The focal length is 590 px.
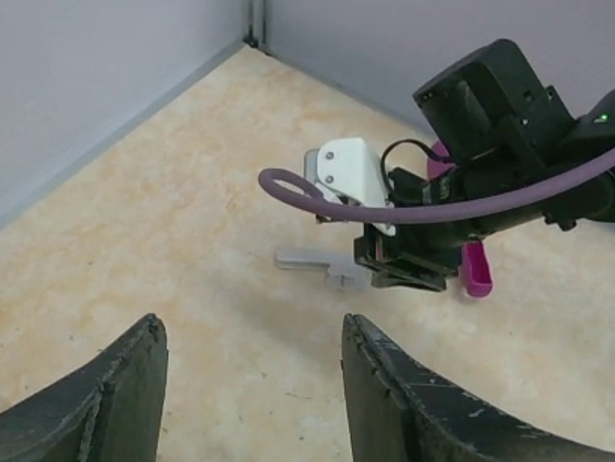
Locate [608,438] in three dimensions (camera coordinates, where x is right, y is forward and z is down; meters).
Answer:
(0.266, 0.540, 0.185)

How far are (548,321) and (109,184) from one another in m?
0.499

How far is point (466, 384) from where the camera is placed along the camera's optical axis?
0.559 meters

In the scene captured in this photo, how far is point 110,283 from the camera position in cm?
59.4

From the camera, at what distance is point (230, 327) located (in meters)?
0.575

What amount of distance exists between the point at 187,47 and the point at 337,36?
0.204 meters

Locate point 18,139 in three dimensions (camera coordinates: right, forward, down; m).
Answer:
(-0.320, 0.626, -0.102)

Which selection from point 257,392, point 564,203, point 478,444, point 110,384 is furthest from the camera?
point 257,392

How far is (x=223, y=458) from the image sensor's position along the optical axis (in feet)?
1.635

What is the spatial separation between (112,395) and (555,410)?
1.788ft

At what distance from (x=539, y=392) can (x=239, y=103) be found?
488mm

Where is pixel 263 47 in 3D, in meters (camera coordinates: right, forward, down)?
(-0.067, 0.891, -0.275)

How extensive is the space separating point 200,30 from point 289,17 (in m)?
0.130

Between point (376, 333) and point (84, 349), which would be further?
point (84, 349)

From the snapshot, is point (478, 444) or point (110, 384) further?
point (110, 384)

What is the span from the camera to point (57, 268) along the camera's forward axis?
59.9 centimetres

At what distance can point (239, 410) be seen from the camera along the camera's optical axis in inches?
20.67

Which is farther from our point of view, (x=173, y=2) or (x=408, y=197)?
(x=173, y=2)

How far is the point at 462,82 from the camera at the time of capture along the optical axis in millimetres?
379

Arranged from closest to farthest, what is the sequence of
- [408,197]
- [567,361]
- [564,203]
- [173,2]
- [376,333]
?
[376,333] → [564,203] → [408,197] → [567,361] → [173,2]

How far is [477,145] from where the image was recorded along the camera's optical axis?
0.392 m

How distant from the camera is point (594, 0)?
60.9cm

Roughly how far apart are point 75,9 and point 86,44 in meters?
0.043
